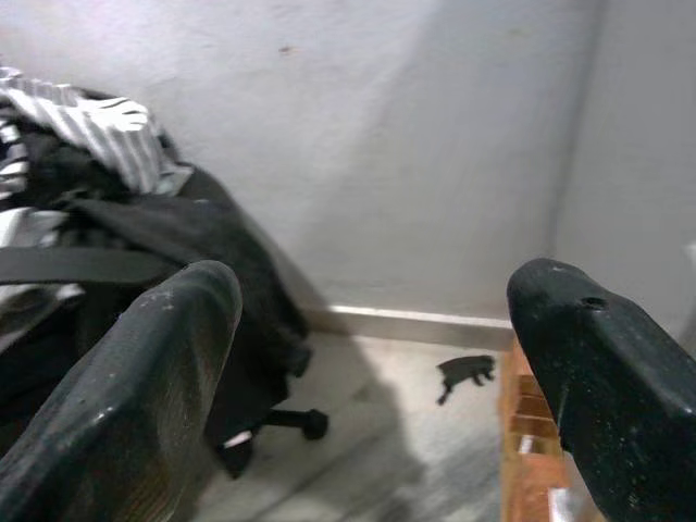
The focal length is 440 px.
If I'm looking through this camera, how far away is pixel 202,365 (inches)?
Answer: 3.1 in
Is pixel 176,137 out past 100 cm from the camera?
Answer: no
